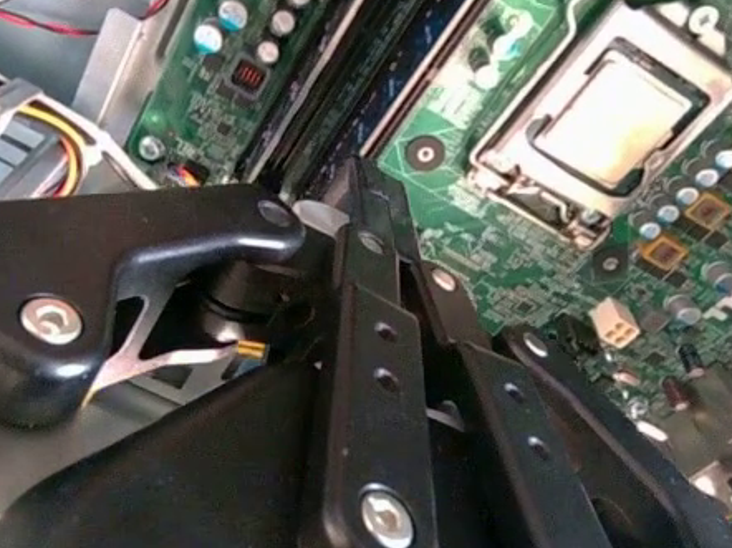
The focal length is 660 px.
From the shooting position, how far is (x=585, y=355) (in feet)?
0.786

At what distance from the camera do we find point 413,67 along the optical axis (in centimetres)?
17.4

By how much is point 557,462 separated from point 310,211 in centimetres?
7.2

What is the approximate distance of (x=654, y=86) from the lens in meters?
0.185

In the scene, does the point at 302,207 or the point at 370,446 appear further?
the point at 302,207

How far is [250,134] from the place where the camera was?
199 millimetres

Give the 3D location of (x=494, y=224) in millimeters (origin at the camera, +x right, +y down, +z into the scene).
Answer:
(42, -16, 218)

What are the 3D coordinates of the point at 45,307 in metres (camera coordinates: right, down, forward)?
(-0.037, 0.004, 0.073)

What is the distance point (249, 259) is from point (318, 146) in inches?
3.67

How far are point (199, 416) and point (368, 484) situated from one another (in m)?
0.021

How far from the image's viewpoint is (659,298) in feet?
0.773

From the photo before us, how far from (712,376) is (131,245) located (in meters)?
0.232

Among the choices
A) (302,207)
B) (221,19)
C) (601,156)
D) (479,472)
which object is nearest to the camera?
(479,472)

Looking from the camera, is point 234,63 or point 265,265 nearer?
point 265,265

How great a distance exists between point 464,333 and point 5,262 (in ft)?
0.245

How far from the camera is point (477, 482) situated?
0.087 m

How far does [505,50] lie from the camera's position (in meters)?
0.180

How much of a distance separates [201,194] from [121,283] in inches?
1.08

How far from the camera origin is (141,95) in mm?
198

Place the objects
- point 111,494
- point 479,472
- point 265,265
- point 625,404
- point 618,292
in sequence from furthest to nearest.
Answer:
point 625,404, point 618,292, point 265,265, point 479,472, point 111,494

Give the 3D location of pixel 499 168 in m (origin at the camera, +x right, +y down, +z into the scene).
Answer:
(0.041, -0.033, 0.204)

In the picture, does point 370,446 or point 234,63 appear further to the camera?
point 234,63

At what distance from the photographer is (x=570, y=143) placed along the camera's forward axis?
19.5cm
